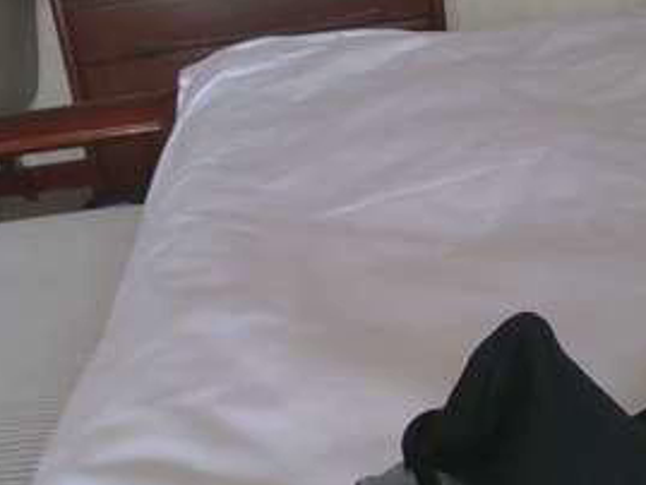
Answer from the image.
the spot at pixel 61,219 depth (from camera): 135.7 centimetres
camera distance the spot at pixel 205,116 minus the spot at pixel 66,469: 68.5 centimetres
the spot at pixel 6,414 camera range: 80.8 centimetres
